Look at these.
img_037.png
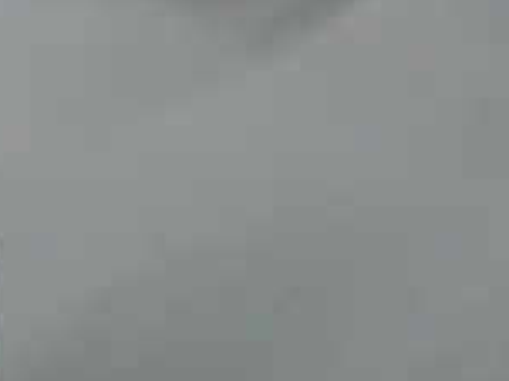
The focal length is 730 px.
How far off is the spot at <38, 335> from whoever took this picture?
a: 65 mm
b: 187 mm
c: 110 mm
b
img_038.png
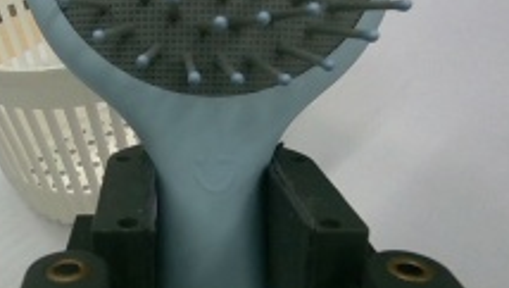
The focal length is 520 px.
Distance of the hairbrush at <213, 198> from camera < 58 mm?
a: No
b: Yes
a
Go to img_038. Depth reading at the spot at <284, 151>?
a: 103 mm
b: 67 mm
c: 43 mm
a
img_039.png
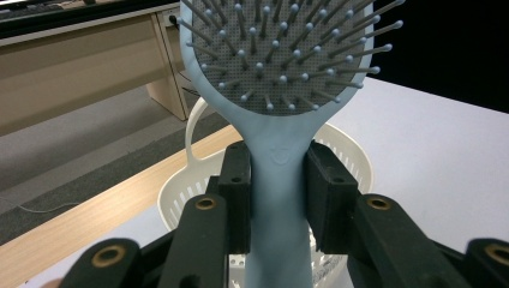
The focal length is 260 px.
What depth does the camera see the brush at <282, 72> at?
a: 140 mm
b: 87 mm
b
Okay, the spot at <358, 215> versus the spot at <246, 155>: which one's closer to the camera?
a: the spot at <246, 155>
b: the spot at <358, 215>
b
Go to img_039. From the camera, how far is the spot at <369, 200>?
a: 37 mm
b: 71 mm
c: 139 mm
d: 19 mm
b
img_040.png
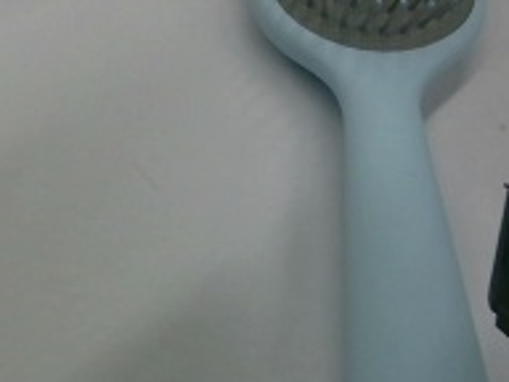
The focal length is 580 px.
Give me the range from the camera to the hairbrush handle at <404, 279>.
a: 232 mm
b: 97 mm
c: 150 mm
c
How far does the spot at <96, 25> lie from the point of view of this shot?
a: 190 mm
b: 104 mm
a
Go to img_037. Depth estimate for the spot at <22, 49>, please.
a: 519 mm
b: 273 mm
b
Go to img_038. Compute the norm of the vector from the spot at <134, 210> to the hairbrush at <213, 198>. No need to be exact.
17 mm
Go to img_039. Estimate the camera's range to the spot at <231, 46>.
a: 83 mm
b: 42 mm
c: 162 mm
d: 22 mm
a
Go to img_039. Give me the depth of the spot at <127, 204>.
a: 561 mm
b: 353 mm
b
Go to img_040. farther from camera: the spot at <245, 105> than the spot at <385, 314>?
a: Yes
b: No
a
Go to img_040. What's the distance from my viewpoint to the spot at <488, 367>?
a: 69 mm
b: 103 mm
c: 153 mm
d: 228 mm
c
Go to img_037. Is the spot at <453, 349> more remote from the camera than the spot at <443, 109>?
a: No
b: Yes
a
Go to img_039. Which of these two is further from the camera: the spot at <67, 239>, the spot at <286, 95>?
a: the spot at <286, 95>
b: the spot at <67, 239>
b
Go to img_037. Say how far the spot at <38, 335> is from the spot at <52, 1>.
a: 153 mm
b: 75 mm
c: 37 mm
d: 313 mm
a
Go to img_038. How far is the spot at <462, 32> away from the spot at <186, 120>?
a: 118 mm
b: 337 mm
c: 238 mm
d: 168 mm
b
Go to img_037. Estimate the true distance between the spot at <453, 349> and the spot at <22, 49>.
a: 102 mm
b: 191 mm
b
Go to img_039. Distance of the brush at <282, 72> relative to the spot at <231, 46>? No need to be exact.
19 mm
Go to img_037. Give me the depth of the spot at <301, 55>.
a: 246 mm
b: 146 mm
a
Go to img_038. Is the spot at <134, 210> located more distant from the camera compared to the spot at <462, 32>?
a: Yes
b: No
b
